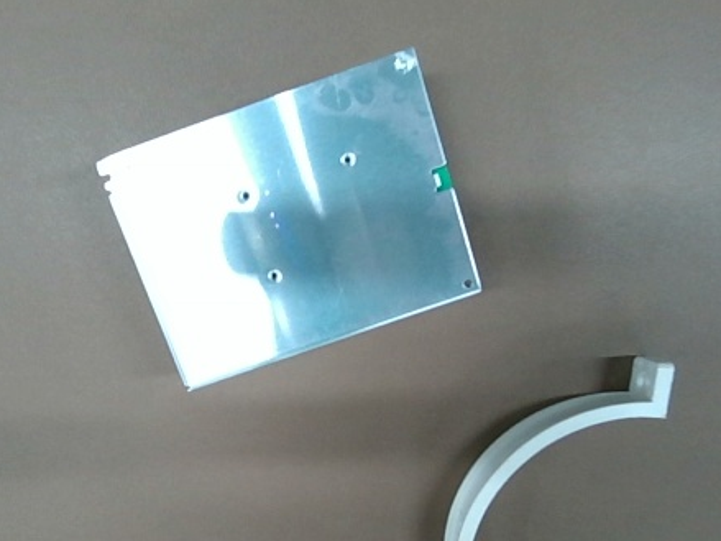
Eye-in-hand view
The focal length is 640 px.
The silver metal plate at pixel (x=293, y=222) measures 12.8 cm across.
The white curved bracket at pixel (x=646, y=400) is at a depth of 28.9 cm.
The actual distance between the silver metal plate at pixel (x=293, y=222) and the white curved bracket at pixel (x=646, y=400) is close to 17.9 cm.
